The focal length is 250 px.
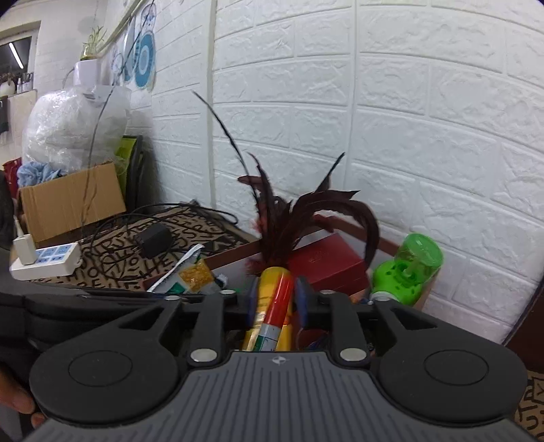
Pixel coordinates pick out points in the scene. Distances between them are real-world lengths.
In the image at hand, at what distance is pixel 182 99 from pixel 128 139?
350 mm

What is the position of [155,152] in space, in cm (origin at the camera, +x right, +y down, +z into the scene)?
(-42.1, -23.1, 77.3)

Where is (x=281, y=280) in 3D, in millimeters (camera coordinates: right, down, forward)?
(2, 57, 240)

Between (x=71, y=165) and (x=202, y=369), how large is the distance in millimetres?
832

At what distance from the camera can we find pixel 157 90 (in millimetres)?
666

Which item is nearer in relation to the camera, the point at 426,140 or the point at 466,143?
the point at 466,143

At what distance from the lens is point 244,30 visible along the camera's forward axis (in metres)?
0.383

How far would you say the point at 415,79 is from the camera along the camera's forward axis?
0.243 m

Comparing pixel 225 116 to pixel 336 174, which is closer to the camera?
pixel 336 174

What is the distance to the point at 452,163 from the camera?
249mm

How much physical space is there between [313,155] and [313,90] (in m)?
0.101

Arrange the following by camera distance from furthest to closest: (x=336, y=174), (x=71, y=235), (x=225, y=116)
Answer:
(x=71, y=235), (x=225, y=116), (x=336, y=174)

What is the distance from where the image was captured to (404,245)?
9.10 inches

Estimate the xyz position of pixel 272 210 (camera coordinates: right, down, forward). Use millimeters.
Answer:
(-7, -11, 282)

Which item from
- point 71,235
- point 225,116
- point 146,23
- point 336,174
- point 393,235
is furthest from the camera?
point 146,23

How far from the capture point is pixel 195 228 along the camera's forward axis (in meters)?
0.538

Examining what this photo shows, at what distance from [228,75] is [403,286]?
18.87 inches

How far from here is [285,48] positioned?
346mm

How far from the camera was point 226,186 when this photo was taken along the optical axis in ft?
1.815

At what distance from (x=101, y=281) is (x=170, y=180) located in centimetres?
44.2

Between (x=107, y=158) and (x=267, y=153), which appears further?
(x=107, y=158)

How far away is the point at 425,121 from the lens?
0.836 ft

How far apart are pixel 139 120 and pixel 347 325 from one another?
3.349 ft
